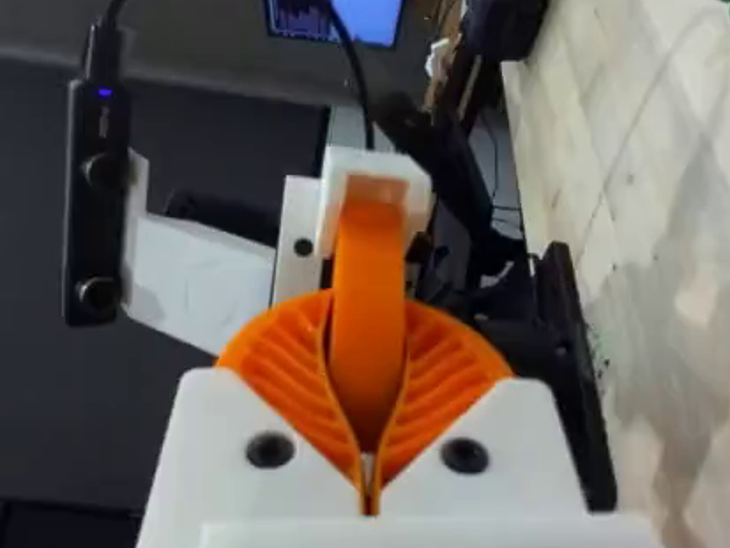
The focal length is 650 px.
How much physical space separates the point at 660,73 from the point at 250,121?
3.133 metres

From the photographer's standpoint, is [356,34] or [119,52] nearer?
[119,52]

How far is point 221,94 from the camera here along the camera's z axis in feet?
11.216

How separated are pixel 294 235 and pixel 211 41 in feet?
10.579

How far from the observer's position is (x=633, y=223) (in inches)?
15.25

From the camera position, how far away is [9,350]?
241.6 cm

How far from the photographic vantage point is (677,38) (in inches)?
14.44

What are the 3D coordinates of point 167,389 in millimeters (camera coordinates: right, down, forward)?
(-741, 433, 2394)

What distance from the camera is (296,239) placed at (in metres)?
0.266

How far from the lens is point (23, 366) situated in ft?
7.831

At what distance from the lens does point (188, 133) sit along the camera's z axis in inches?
127.48

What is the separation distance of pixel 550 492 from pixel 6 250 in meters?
2.965

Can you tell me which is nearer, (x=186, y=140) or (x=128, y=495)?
(x=128, y=495)

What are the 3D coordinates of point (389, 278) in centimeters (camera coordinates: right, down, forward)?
(0.6, 0.1, 15.0)

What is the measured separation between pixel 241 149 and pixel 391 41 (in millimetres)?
1601

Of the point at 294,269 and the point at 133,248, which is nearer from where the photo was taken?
the point at 294,269

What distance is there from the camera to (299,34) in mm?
1770

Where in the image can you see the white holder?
(357, 188)
